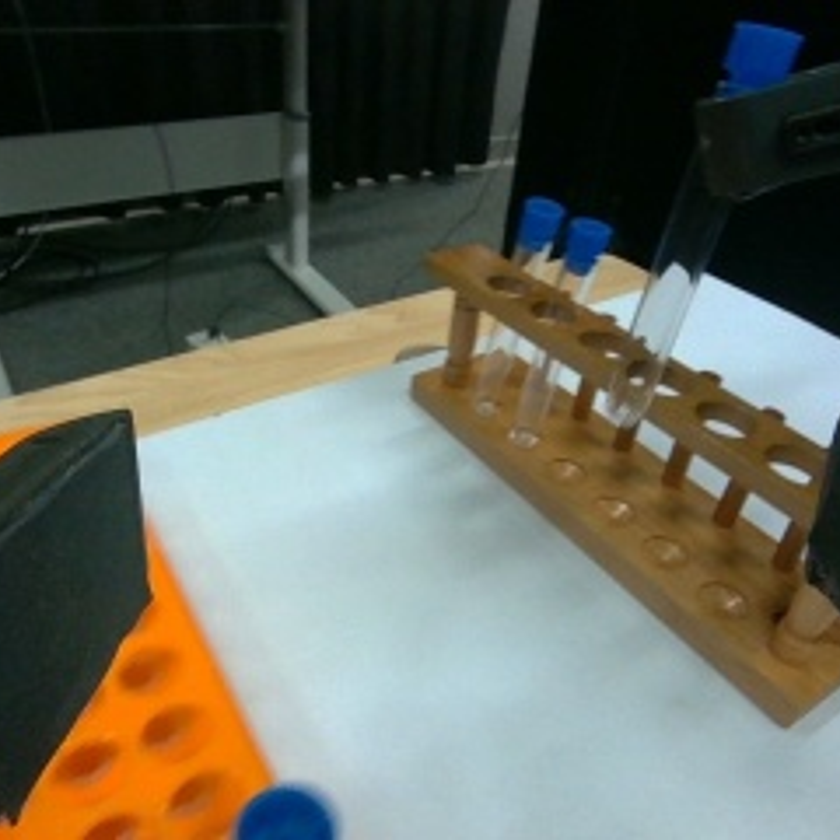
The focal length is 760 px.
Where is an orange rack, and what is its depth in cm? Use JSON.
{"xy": [155, 771], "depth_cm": 19.2}
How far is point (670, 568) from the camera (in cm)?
31.2
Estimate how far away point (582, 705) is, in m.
0.27
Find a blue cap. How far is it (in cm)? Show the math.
Location: (764, 47)
Endpoints: (725, 55), (787, 67)
Size in pixels = sqrt((787 - 725)**2 + (67 - 55)**2) = 63 px
Physical size ~ 1.5 cm
Distance = focal length * physical size / size in pixels = 760 * 1.5 / 63 = 18.1 cm
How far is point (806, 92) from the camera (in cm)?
17.9
